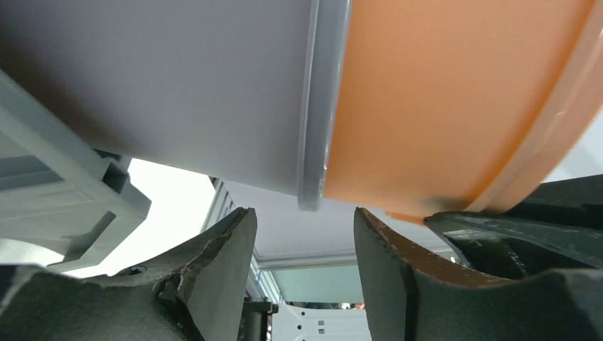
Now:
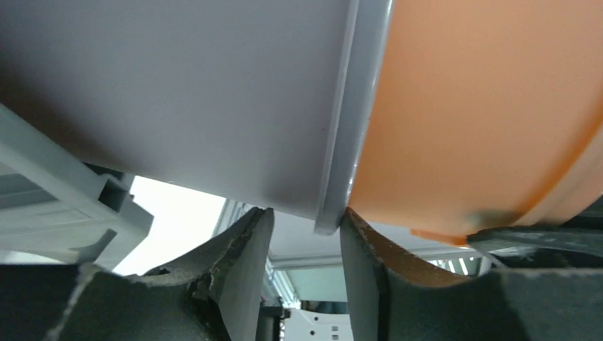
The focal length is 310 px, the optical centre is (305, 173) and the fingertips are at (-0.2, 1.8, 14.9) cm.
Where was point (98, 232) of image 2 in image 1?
[97, 215]
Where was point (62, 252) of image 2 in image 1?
[53, 240]
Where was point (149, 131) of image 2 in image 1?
[153, 116]
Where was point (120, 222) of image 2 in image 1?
[120, 204]
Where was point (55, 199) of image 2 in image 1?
[60, 179]
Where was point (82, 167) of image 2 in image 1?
[88, 149]
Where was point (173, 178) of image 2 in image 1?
[171, 162]
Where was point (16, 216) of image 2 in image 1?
[20, 197]
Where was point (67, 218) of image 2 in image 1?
[70, 199]
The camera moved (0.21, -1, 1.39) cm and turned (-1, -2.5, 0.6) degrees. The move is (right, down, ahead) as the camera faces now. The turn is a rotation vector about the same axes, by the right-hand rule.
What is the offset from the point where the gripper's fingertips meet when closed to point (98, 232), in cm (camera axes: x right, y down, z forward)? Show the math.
Match in image 1: (97, 215)
Lens distortion: small
With the camera's turn undone = (97, 215) rotated by (1, 2.5, -0.6) degrees = (117, 210)
Disparity in y = 210 - 232 = -22 px
Pixels from centre = 210 - 173 = 37 px
Depth = (focal length × move down - pixels from centre × move ahead) / disparity = (310 × (-1) - 37 × 1.39) / (-22) = (-310 - 51.43) / (-22) = -361.43 / (-22) = 16.4 cm
Right of the camera ≈ -11.1 cm
Down from the camera ≈ 3.2 cm
Offset = (right, down, depth) - fingertips = (-11.1, 3.2, 16.4) - (-0.2, 1.8, 14.9) = (-10.9, 1.4, 1.5) cm
Would the fingertips close on that exact spot? no
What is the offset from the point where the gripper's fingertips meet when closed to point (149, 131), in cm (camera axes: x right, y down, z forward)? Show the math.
Match in image 1: (153, 116)
Lens distortion: small
With the camera's turn undone = (153, 116) rotated by (1, 2.5, -0.6) degrees = (168, 113)
Disparity in x = 168 - 149 = 19 px
Pixels from centre = 168 - 305 = -137 px
Depth = (focal length × move right - pixels from centre × move ahead) / disparity = (310 × 0.21 - (-137) × 1.39) / 19 = (65.1 - (-190.43)) / 19 = 255.53 / 19 = 13.4 cm
Right of the camera = (x - centre x) × depth / focal length = (149 - 305) × 13.4 / 310 = -6.7 cm
Down from the camera = (y - centre y) × depth / focal length = (131 - 173) × 13.4 / 310 = -1.8 cm
Offset = (right, down, depth) - fingertips = (-6.7, -1.8, 13.4) - (-0.2, 1.8, 14.9) = (-6.5, -3.6, -1.5) cm
Would the fingertips close on that exact spot? no
